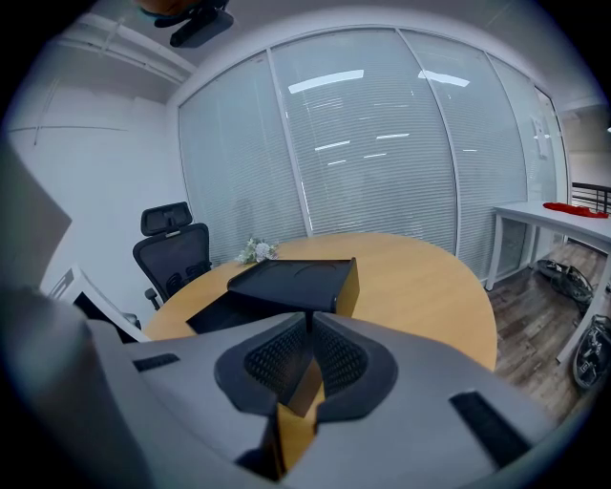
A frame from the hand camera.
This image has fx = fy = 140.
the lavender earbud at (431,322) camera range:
lavender earbud not visible
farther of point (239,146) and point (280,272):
point (239,146)
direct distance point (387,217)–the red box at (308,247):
not in view
